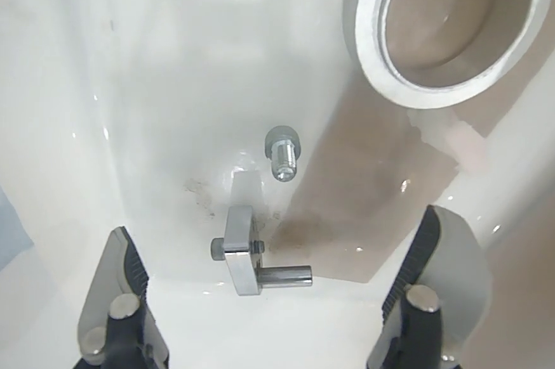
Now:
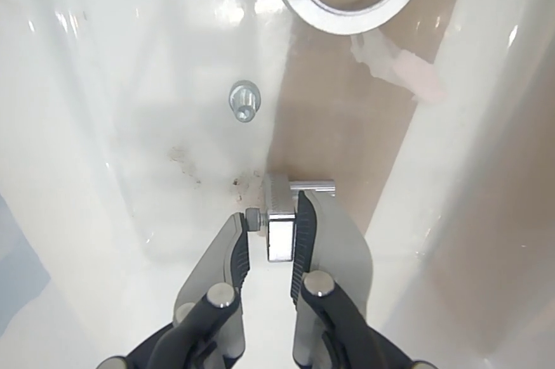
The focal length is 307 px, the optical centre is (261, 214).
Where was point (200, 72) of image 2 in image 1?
[238, 110]
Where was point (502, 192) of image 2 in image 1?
[516, 268]
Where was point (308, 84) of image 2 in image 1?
[352, 138]
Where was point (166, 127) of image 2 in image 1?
[187, 158]
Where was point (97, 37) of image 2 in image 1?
[123, 54]
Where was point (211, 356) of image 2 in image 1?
on the gripper
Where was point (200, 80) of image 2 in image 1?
[236, 117]
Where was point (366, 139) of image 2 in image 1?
[397, 198]
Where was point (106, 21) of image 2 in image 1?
[137, 37]
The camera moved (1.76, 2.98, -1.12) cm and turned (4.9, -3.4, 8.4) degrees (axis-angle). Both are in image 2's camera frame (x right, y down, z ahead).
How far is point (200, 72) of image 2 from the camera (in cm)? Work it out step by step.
Match in image 1: (238, 110)
Lens distortion: small
Without the rotation = (238, 110) rotated by (-4.9, 3.4, -8.4) degrees = (244, 142)
Disparity in y = 142 - 72 = 70 px
Pixels from centre = 142 - 214 = -72 px
Depth = (focal length · move down - pixels from centre · move ahead) / disparity = (307 · 2.98 - (-72) · (-1.12)) / 70 = (914.86 - 80.64) / 70 = 834.22 / 70 = 11.9 cm
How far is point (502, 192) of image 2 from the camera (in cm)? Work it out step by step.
Match in image 1: (516, 268)
Lens distortion: small
Without the rotation = (516, 268) rotated by (-4.9, 3.4, -8.4) degrees = (560, 257)
Disparity in y = 257 - 192 = 65 px
Pixels from centre = 257 - 214 = 43 px
Depth = (focal length · move down - pixels from centre · move ahead) / disparity = (307 · 2.98 - 43 · (-1.12)) / 65 = (914.86 - (-48.16)) / 65 = 963.02 / 65 = 14.8 cm
